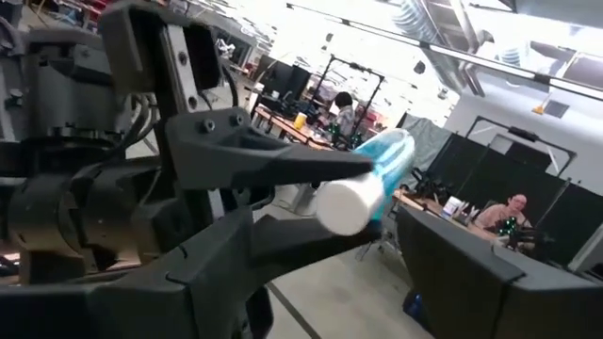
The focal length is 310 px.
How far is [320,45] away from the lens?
16.683 feet

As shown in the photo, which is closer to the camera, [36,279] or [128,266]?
[128,266]

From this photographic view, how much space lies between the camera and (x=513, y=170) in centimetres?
363.0

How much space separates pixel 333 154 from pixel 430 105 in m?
5.36

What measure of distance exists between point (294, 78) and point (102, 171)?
14.240 feet

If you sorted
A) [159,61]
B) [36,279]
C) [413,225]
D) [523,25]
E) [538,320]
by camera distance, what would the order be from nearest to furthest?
[538,320], [413,225], [159,61], [36,279], [523,25]

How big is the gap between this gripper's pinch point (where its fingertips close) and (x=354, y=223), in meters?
0.01

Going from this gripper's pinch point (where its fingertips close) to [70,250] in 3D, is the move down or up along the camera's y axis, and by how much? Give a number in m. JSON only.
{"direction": "down", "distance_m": 0.027}

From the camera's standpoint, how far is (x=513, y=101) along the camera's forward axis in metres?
4.27

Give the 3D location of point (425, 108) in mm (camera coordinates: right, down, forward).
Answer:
(2034, -948, 4971)

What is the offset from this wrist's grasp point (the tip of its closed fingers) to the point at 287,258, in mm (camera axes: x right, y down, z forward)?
(-16, 18, 13)

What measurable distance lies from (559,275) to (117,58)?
0.491 feet

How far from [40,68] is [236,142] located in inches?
4.92

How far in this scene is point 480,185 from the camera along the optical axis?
3.74m

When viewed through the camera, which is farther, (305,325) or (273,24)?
(273,24)

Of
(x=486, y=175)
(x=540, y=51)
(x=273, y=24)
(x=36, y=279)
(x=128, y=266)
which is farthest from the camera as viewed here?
(x=273, y=24)

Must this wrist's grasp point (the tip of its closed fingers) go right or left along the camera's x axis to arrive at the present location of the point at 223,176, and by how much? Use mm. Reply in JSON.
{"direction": "left", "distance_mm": 40}

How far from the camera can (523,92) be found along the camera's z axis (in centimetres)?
421.5

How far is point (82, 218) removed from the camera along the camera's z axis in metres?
0.15

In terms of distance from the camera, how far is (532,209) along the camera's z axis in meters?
3.54

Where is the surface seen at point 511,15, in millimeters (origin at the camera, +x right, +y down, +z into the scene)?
(1911, -1373, 2754)

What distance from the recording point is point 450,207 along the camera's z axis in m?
2.86

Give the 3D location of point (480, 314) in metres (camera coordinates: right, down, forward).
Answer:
(0.040, 0.033, 0.067)

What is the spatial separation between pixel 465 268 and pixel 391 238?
338.4 cm

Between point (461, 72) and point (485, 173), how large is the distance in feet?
5.93

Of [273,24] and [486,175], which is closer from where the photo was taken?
[486,175]

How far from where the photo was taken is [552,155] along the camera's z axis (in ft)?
11.34
